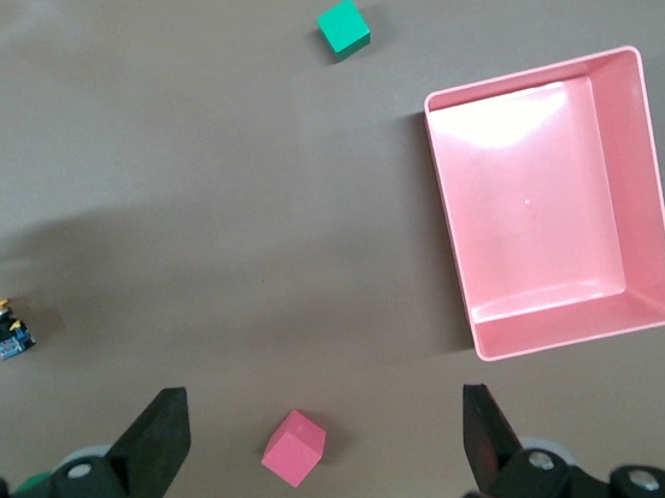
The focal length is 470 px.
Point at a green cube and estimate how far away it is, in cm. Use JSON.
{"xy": [342, 23], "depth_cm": 56.2}
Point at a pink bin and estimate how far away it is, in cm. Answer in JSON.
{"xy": [545, 158], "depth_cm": 61.8}
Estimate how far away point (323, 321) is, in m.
0.66
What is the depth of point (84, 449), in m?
0.70
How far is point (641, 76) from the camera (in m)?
0.51
